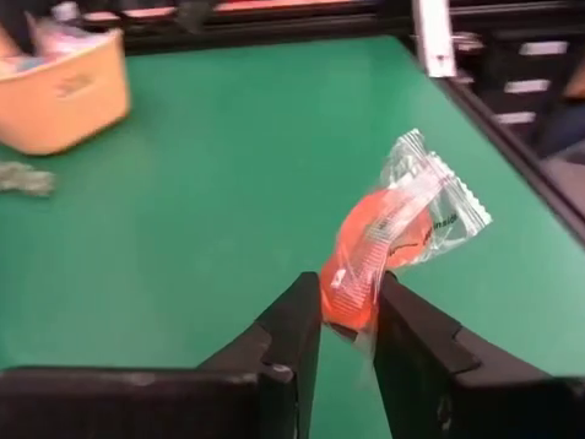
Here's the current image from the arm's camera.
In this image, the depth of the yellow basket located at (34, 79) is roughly twenty-three centimetres.
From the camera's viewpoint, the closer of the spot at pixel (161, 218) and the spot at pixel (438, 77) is the spot at pixel (161, 218).
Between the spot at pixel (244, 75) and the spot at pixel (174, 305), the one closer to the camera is the spot at pixel (174, 305).
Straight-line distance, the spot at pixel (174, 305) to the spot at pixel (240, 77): twenty-four centimetres.
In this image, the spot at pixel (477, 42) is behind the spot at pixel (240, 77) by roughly nine centimetres.
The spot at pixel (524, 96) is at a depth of forty-eight centimetres.
